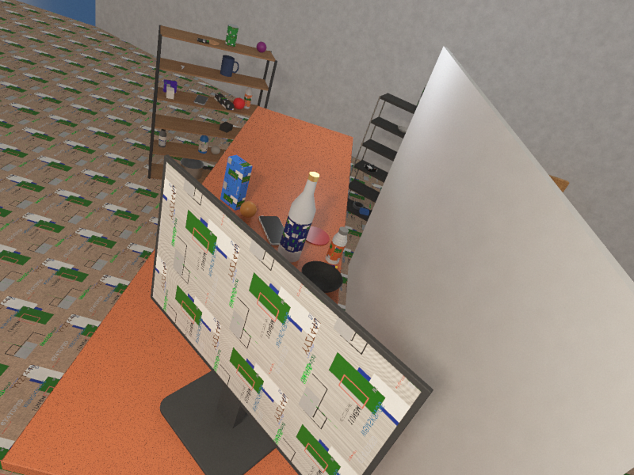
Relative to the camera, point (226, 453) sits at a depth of 83.1 cm.
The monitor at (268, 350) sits 69.6 cm from the camera.
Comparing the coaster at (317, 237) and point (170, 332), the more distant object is the coaster at (317, 237).
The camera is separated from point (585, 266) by 69.9 cm.
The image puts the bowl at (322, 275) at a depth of 135.2 cm.
